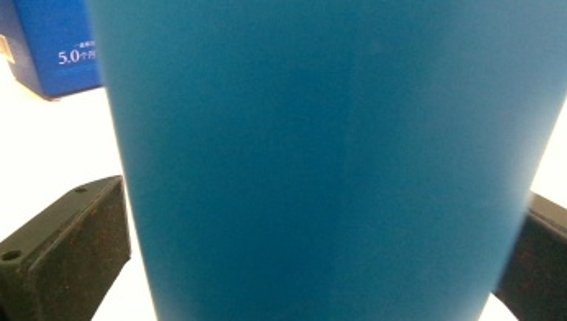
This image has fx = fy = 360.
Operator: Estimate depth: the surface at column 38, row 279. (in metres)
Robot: 0.056 m
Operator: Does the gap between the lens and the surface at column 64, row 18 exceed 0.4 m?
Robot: Nope
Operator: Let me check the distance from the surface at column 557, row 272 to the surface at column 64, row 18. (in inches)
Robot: 13.1 in
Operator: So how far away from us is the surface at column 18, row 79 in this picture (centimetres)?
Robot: 31.8 cm
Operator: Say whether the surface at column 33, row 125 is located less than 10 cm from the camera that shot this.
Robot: Nope
